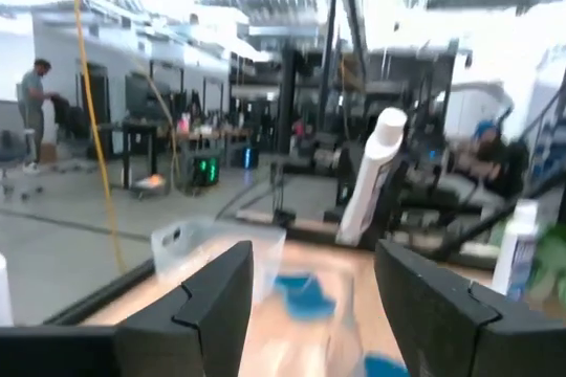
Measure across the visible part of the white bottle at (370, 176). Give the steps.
Physical span ~ 2.9 cm
Edges: (359, 172), (383, 181)
Span in pixels = sqrt((383 - 359)**2 + (181 - 172)**2) = 26 px
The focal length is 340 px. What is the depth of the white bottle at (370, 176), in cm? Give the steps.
Depth = focal length * physical span / span in pixels = 340 * 2.9 / 26 = 37.9 cm
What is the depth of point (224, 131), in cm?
533.2
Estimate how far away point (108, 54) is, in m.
4.677
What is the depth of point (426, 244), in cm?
76.7
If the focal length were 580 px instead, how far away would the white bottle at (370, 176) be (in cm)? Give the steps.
Depth = focal length * physical span / span in pixels = 580 * 2.9 / 26 = 64.7 cm
